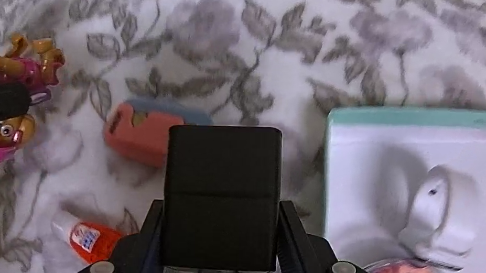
What distance separates the black charger from the camera? -> 10.3 cm.
How wide does the hand have to open to take the black charger? -> 3.8 cm.
